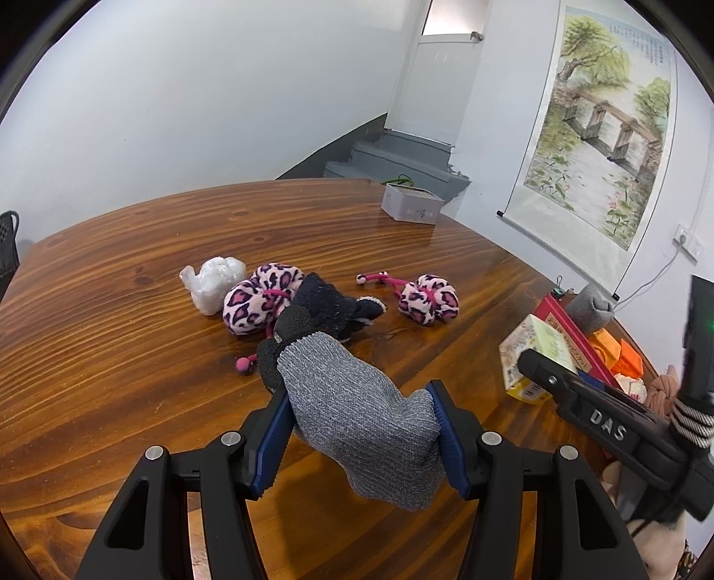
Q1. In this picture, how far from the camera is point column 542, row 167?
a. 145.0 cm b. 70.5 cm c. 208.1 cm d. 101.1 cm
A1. d

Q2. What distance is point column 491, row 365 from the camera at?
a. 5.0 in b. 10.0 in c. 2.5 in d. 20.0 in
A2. b

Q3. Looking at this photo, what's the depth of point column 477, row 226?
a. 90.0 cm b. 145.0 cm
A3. b

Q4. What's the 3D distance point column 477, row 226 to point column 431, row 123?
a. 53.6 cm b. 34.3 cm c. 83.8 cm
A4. c

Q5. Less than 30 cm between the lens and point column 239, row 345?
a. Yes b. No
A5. a

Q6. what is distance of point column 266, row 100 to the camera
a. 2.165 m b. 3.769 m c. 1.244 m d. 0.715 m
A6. c

